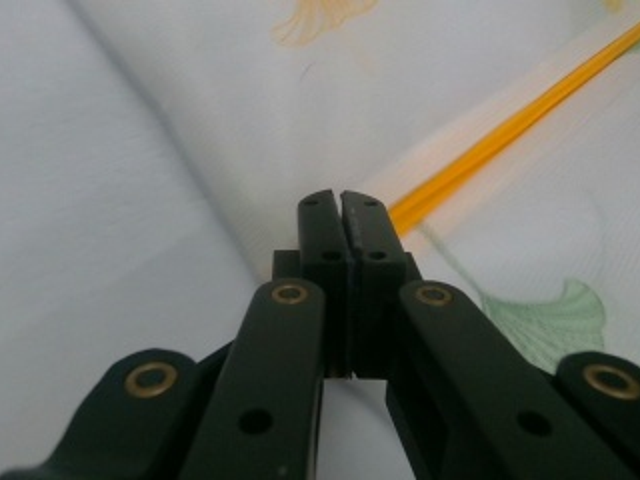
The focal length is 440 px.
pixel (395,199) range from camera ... 139 millimetres
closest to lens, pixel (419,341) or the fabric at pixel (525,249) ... pixel (419,341)
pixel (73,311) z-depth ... 112 millimetres
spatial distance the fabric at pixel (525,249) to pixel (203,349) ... 109 millimetres
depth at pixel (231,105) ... 135 millimetres
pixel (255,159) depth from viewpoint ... 134 millimetres
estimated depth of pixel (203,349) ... 118 millimetres
